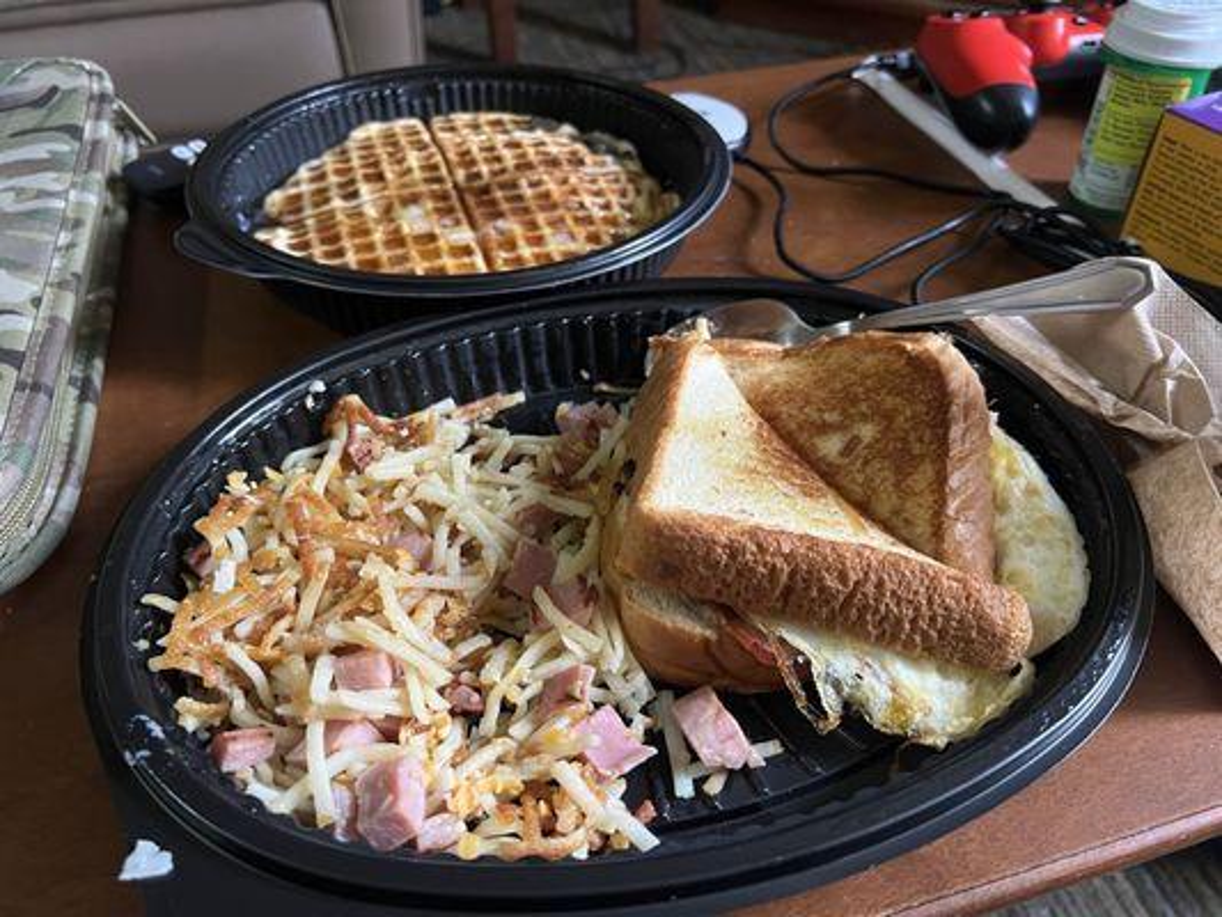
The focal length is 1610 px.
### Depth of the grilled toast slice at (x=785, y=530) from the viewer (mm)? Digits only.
485

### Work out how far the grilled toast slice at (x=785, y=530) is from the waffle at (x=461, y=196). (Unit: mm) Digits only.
261

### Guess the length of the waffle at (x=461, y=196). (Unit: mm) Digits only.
170

